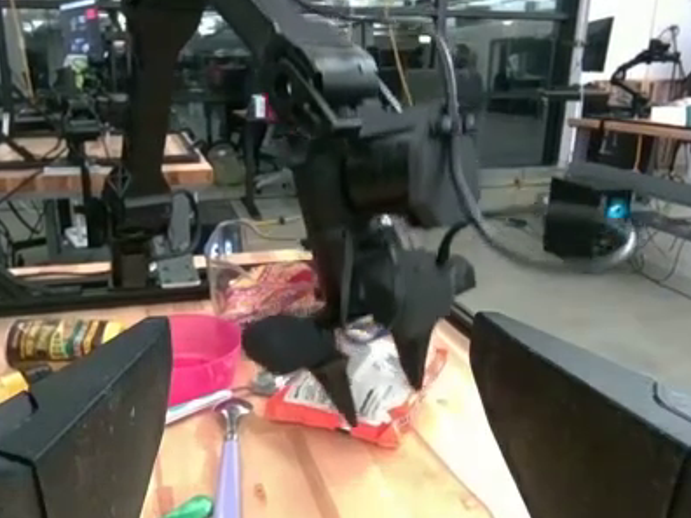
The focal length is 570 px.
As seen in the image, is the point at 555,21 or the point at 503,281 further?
the point at 555,21

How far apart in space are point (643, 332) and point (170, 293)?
9.136 ft

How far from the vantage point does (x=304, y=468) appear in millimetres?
436

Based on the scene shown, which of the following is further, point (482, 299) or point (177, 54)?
point (482, 299)

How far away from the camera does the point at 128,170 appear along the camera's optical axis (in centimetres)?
63.7

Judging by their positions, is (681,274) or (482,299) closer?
(482,299)

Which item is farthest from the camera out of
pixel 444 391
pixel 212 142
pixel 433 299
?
pixel 212 142

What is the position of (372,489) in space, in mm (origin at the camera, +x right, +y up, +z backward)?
(19, -168, -419)

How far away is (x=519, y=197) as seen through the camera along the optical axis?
5231 millimetres

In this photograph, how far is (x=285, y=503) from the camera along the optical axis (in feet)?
1.31

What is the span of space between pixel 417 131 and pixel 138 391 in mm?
297

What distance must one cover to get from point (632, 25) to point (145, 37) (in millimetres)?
5033

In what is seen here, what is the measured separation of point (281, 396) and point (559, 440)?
1.414ft

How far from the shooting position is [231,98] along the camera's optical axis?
187.92 inches

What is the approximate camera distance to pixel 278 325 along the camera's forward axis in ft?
1.31

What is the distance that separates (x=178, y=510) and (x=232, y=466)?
0.05 metres

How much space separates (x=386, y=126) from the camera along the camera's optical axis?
371mm

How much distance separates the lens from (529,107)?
543.8cm

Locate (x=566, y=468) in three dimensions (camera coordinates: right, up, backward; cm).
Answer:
(3.0, -2.9, -8.2)

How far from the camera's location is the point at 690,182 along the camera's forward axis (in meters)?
3.52

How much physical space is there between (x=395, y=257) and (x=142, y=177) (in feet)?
1.23

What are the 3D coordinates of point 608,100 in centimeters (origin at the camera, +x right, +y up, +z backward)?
(176.0, 107.6, -399.2)

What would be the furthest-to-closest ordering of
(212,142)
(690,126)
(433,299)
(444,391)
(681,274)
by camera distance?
(212,142), (681,274), (690,126), (444,391), (433,299)
